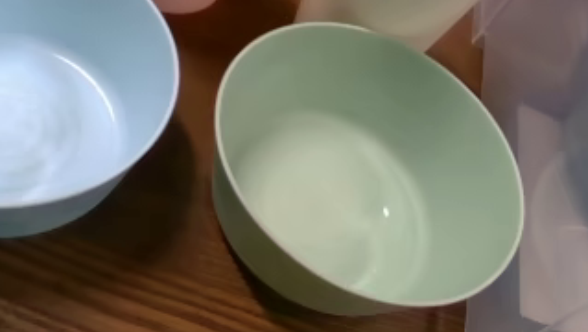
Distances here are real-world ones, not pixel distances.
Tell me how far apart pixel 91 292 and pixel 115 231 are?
2.6 centimetres

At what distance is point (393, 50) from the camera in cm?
25.8

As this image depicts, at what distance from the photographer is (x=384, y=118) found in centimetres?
27.6

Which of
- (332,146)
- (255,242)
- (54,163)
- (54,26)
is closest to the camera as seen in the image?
(255,242)

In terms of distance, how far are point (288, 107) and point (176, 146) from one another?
0.175 feet

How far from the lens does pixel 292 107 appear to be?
26.8 centimetres

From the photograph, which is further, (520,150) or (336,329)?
(520,150)

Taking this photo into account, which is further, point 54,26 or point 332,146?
point 332,146

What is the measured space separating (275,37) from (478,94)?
142 mm

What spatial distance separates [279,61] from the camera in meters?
0.244

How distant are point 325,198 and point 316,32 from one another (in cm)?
6.8

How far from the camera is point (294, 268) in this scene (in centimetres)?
19.1

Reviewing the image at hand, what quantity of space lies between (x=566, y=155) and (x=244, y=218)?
0.113 meters

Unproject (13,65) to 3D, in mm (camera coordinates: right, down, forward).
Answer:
(-117, -42, 237)

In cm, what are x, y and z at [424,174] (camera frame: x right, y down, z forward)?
(5.5, 0.4, 27.1)

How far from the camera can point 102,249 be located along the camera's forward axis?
0.208m

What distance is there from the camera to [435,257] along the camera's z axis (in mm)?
249

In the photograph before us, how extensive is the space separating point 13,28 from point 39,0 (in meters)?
0.018

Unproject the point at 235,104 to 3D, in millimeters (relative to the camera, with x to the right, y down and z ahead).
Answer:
(-23, -23, 229)

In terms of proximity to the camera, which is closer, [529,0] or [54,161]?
[54,161]

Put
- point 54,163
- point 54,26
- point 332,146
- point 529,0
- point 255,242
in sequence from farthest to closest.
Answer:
point 529,0 > point 332,146 > point 54,26 > point 54,163 > point 255,242

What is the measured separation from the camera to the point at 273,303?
0.223 meters

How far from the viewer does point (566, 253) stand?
0.199 metres
